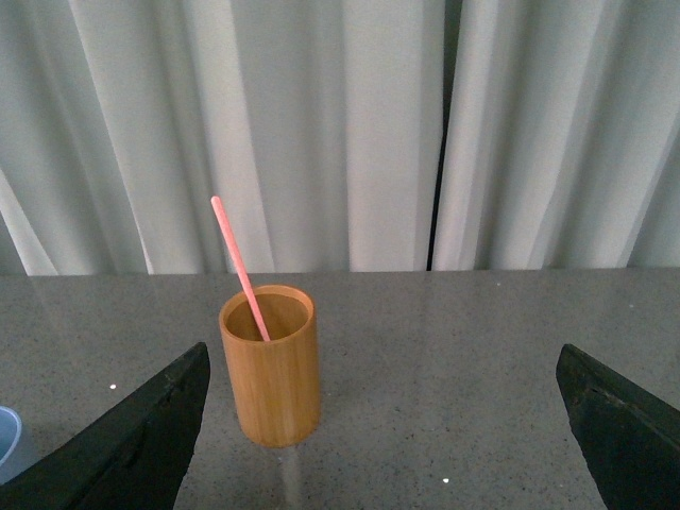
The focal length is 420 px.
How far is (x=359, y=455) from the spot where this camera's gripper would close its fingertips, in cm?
32.0

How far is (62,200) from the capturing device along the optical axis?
1.981 ft

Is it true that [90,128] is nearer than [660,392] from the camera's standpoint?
No

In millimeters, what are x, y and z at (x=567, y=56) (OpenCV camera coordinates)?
(267, -239, 492)

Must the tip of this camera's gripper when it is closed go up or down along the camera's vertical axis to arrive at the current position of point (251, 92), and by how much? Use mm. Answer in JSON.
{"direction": "up", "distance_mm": 222}

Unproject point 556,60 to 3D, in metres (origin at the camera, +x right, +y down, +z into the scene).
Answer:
(0.258, -0.239, 0.500)

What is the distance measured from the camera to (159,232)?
0.619 meters

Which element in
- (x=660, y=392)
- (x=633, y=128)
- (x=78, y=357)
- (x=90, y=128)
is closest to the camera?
(x=660, y=392)

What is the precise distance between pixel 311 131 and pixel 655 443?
21.26 inches

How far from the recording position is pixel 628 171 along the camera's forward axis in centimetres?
57.5

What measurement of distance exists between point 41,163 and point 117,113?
148 mm

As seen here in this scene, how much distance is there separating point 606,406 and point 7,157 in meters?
0.699

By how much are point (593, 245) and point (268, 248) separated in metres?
0.500

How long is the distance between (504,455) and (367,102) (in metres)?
0.415

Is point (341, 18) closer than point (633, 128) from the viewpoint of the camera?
Yes

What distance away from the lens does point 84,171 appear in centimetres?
62.6

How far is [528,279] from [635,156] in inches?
8.45

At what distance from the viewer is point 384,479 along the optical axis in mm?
360

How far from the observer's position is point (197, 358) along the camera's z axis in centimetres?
9.2

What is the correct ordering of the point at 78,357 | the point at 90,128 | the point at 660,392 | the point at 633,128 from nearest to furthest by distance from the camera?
the point at 660,392, the point at 78,357, the point at 633,128, the point at 90,128

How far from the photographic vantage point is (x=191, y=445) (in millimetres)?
90

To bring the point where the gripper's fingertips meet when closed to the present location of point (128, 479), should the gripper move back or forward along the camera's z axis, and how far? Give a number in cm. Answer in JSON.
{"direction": "back", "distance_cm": 3.2}

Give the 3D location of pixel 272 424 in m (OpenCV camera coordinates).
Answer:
(-0.060, 0.144, 0.370)

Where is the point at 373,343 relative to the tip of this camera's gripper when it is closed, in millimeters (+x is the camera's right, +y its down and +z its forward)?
(32, 78, 412)

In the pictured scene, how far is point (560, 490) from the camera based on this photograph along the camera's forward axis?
34.9 centimetres

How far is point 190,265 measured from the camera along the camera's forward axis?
25.98 inches

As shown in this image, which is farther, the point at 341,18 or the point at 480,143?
the point at 480,143
